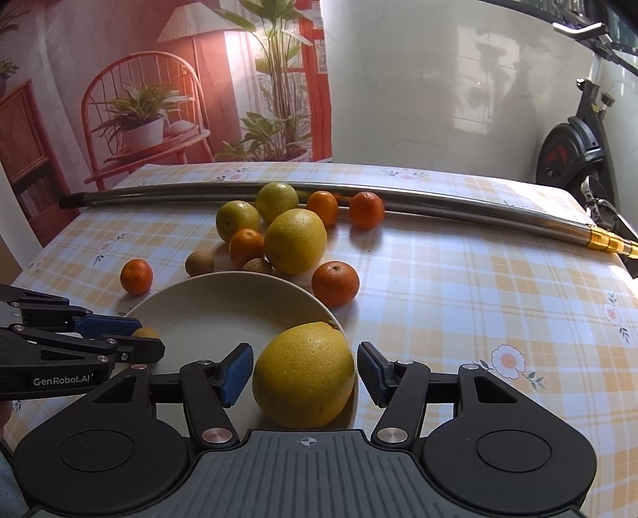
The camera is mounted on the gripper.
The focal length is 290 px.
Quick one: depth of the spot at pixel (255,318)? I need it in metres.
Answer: I'd estimate 0.233 metres.
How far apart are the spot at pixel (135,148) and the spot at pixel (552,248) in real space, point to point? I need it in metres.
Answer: The distance is about 1.086 metres.
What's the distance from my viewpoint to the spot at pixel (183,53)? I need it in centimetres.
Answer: Maybe 68.6 centimetres.
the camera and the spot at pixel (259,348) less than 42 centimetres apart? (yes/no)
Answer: yes
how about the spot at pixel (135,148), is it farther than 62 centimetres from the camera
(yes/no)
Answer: yes
